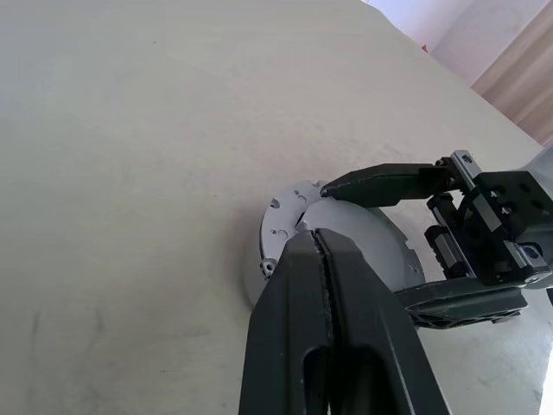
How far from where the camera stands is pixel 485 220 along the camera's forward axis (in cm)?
15.0

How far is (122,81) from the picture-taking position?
21.5 cm

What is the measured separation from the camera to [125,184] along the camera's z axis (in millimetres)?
171

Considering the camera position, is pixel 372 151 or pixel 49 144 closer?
pixel 49 144

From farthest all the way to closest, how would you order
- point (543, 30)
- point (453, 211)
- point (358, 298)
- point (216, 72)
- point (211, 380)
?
point (543, 30) → point (216, 72) → point (453, 211) → point (211, 380) → point (358, 298)

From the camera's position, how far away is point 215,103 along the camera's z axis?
241 millimetres

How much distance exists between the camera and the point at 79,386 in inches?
4.50

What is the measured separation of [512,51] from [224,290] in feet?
4.37

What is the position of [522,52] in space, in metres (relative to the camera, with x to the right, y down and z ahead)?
(0.784, -0.499, 1.057)

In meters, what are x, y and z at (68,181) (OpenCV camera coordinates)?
(-0.097, -0.013, 0.157)

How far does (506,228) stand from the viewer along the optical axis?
5.45 inches

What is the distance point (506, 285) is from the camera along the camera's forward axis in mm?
137

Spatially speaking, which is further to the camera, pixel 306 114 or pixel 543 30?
pixel 543 30

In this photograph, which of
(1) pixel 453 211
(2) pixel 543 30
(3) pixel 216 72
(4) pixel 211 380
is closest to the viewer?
(4) pixel 211 380

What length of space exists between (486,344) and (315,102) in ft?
0.72

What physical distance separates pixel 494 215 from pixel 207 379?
0.14m

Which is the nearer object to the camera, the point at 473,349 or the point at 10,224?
the point at 10,224

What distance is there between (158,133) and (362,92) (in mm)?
233

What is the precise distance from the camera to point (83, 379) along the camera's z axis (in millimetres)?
116

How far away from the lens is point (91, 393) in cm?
11.4

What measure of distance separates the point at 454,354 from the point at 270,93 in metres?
0.22

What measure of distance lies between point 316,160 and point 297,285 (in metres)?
0.19

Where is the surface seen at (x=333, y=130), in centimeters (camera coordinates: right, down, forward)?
(4.9, -6.6, 28.1)
